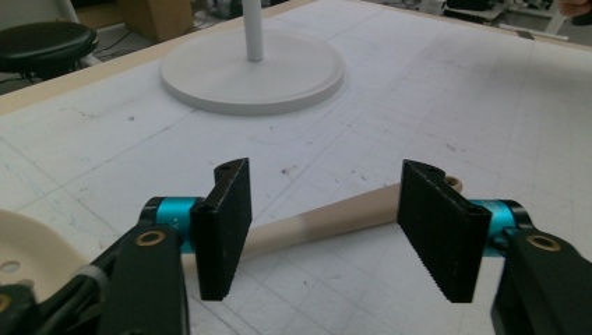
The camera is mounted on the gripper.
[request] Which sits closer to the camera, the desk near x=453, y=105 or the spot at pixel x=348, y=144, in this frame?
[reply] The spot at pixel x=348, y=144.
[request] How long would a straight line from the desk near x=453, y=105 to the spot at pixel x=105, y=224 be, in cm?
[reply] I'd say 32.5 centimeters.
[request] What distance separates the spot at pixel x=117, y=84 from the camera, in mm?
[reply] 318 millimeters or so.
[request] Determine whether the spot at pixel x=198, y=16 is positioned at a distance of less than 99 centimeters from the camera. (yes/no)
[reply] No
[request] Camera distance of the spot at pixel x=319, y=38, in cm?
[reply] About 44.6 centimeters from the camera.
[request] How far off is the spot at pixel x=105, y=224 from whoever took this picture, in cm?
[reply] Close to 18.6 centimeters.
